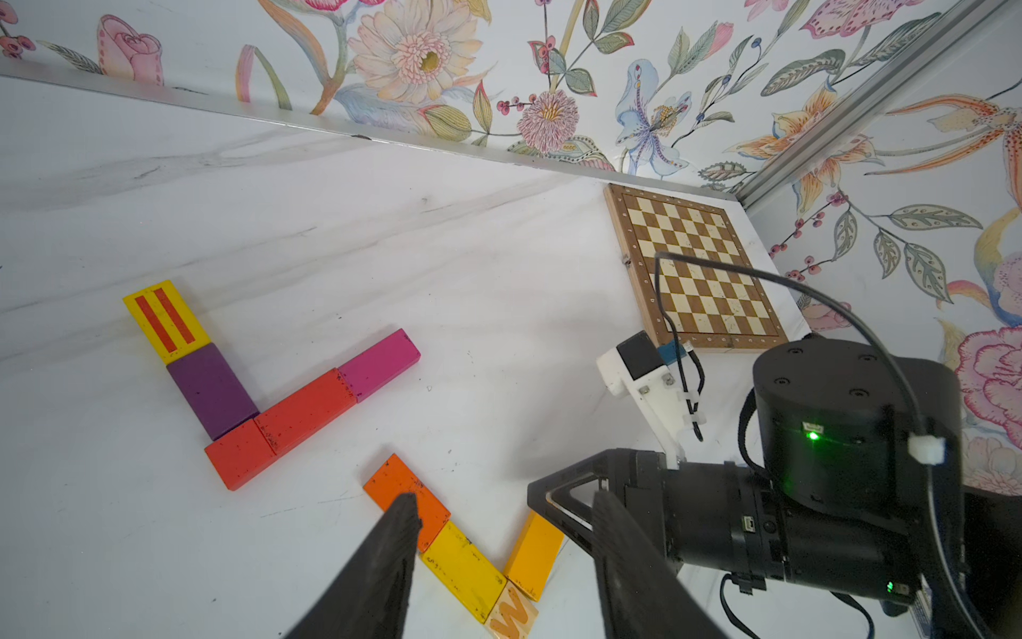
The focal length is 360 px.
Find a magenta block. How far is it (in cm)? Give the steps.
Location: (379, 364)
Edge pixels: (369, 348), (391, 381)
Size in the image = sqrt((391 - 369)^2 + (381 - 348)^2) = 40 px
Physical size ≈ 3.0 cm
Depth = focal length * physical size / size in the image = 360 * 3.0 / 40 = 27.0 cm
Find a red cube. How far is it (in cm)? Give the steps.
Location: (240, 459)
Edge pixels: (229, 432), (256, 475)
Size in the image = sqrt((256 - 229)^2 + (475 - 432)^2) = 51 px
Physical size ≈ 3.2 cm
Depth = focal length * physical size / size in the image = 360 * 3.2 / 51 = 22.6 cm
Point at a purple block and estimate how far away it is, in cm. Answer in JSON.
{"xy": [213, 390], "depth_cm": 24.3}
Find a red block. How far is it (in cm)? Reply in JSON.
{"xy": [306, 409], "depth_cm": 25.7}
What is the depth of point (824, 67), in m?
0.52
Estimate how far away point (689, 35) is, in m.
0.45
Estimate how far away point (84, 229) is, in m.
0.27
